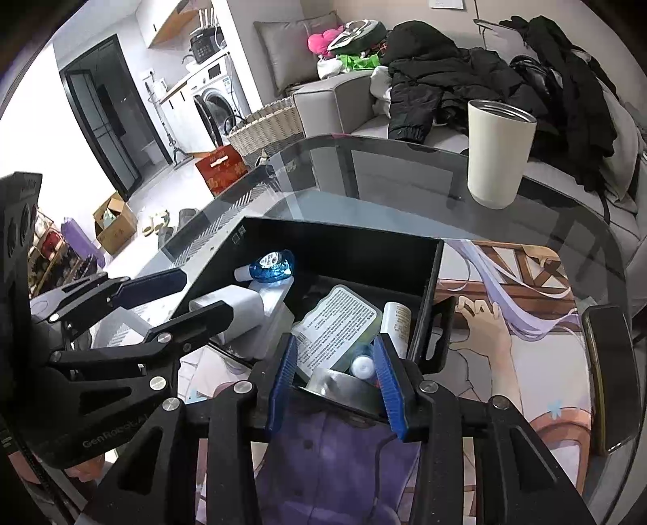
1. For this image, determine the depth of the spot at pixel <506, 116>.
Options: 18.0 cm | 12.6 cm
18.0 cm
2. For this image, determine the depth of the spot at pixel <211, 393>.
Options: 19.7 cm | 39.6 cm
19.7 cm
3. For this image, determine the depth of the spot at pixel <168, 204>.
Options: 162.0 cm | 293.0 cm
162.0 cm
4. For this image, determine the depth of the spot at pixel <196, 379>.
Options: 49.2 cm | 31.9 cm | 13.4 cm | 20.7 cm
20.7 cm
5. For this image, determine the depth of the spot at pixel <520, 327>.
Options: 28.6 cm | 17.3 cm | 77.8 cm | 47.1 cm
17.3 cm
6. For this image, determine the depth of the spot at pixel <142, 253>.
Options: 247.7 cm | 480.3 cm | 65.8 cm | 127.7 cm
127.7 cm
